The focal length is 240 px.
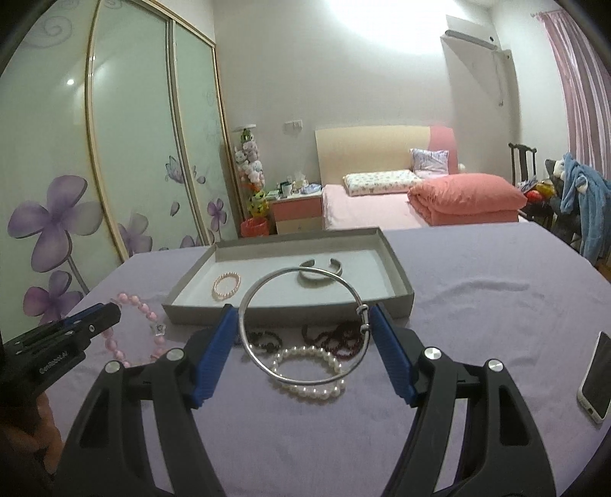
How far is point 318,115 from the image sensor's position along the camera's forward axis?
78.33 inches

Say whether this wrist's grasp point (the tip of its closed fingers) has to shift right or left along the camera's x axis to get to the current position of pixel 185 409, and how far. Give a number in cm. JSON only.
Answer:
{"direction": "left", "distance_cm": 3.5}

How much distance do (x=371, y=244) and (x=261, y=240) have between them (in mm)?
208

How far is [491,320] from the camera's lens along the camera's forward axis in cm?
20.7

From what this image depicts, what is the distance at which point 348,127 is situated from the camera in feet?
6.497

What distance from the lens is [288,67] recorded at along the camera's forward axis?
1.783 m

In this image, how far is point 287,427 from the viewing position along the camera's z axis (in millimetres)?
154

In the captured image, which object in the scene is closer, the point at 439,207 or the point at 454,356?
the point at 454,356

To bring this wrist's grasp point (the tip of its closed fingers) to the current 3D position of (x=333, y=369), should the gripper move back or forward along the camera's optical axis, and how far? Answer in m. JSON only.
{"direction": "forward", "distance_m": 0.077}

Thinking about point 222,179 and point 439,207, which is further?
point 222,179

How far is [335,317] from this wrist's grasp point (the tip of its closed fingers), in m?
0.134

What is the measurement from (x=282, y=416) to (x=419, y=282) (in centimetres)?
25.0

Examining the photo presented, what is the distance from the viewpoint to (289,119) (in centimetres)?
202.2

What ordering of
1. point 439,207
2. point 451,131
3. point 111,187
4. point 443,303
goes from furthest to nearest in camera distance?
point 451,131 → point 439,207 → point 111,187 → point 443,303

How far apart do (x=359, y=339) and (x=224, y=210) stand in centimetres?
202.7

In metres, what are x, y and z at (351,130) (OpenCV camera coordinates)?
(0.437, -1.120, 1.980)

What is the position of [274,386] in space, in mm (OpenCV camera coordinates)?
(-28, 130, 195)

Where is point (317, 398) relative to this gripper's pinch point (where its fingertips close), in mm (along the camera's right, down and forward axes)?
(11, 96, 49)

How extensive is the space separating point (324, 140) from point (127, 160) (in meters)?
1.694

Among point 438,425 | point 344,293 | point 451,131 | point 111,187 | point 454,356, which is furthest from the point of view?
point 451,131

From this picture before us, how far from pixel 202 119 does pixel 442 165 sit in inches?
87.81

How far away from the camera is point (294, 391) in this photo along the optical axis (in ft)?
0.614

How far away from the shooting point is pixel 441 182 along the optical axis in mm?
1178

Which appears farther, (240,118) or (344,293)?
(240,118)

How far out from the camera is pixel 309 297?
0.314 m

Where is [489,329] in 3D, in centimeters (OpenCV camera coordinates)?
(21.3, 9.2, 19.6)

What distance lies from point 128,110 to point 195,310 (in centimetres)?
125.4
